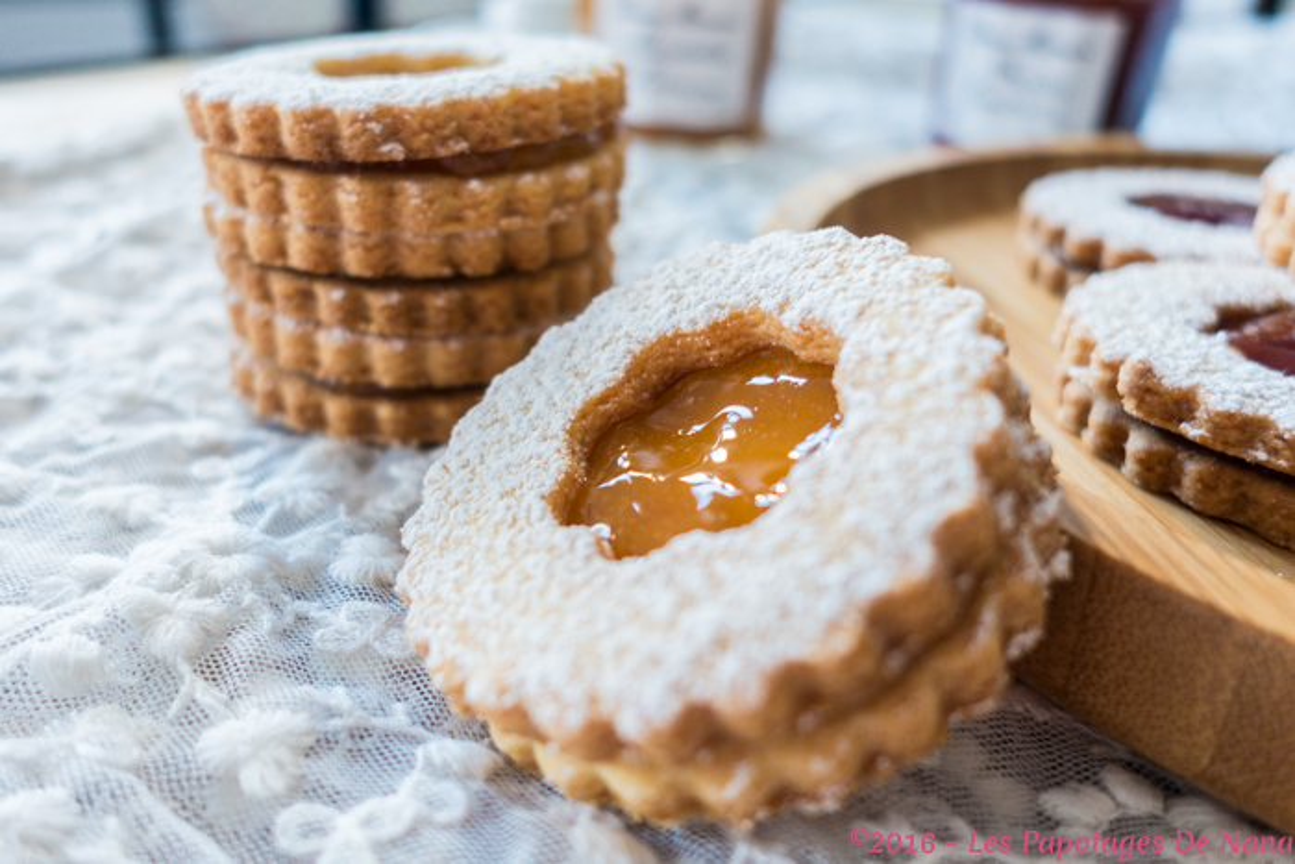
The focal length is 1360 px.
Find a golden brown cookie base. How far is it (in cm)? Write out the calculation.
Pixel: (850, 711)
Edge pixels: (583, 800), (1055, 550)
Size in the image = √((1055 - 583)² + (800 - 550)²) = 534 px
True size ≈ 4.9 cm
Depth = focal length × true size / size in the image = 1360 × 4.9 / 534 = 12.5 cm
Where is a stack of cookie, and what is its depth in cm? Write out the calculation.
Pixel: (404, 217)
Edge pixels: (234, 361), (611, 58)
Size in the image = √((611 - 234)² + (361 - 58)²) = 484 px
True size ≈ 6.8 cm
Depth = focal length × true size / size in the image = 1360 × 6.8 / 484 = 19.1 cm
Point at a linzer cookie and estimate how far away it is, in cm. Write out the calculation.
Pixel: (739, 530)
Edge pixels: (433, 679), (1022, 396)
Size in the image = √((1022 - 433)² + (679 - 396)²) = 653 px
True size ≈ 6.4 cm
Depth = focal length × true size / size in the image = 1360 × 6.4 / 653 = 13.3 cm
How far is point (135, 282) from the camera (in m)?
0.27
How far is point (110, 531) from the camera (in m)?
0.18
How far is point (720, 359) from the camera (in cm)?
16.2
